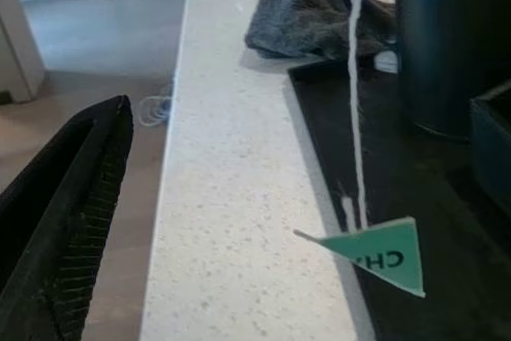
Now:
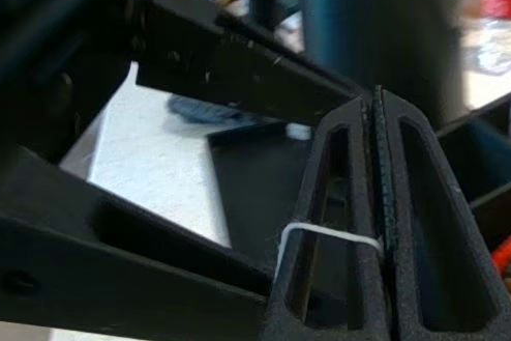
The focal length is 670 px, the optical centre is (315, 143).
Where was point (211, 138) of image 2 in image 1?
[293, 73]
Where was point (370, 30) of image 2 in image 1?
out of view
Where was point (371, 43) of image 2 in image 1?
out of view
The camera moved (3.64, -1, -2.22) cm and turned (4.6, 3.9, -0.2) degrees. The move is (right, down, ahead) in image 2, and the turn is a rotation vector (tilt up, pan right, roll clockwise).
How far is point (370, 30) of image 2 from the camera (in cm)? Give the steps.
In image 1: out of view, so can't triangulate
Depth by eye: about 46.7 cm
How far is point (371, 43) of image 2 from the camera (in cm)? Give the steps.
In image 1: out of view, so can't triangulate
Depth by eye: about 47.1 cm
